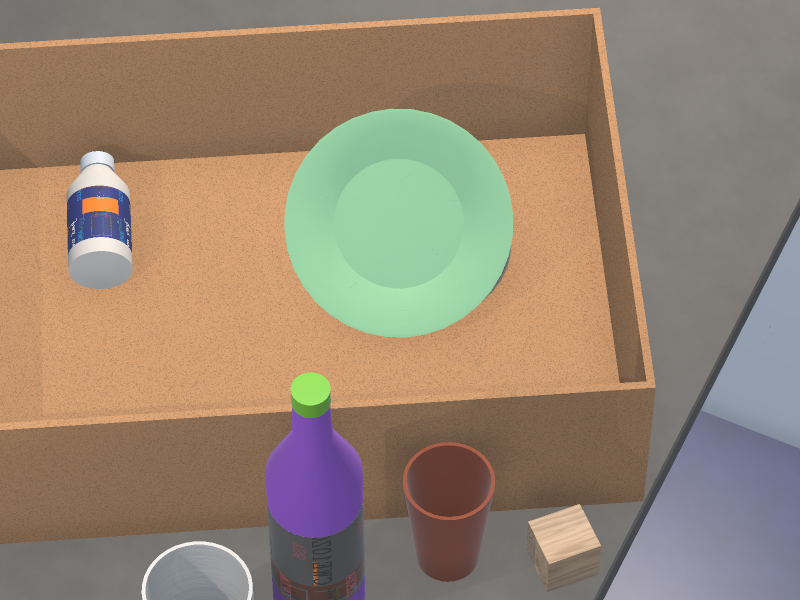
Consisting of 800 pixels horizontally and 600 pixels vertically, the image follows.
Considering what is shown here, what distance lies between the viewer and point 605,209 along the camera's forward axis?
2898 millimetres

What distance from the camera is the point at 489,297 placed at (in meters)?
2.926

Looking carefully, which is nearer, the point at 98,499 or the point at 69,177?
the point at 98,499

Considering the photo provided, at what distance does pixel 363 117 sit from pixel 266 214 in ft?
0.491

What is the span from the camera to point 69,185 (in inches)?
118.09

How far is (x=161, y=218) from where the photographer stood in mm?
2978

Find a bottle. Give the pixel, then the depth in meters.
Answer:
(315, 503), 2.577 meters

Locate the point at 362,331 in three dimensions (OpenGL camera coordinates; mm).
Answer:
(-32, -27, -2887)

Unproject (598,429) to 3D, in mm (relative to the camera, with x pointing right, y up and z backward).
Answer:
(161, -105, -2712)

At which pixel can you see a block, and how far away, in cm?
(563, 547), 272.8 cm

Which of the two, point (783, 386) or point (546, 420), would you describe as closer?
point (546, 420)

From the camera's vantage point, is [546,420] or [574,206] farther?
[574,206]

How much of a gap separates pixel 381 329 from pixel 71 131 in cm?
33.8

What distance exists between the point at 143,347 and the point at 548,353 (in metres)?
0.351

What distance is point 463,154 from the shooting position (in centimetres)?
289.2

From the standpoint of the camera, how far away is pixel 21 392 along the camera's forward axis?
286.9cm

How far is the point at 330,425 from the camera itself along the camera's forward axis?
2.542m

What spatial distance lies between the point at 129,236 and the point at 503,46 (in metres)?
0.367

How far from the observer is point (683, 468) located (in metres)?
3.905
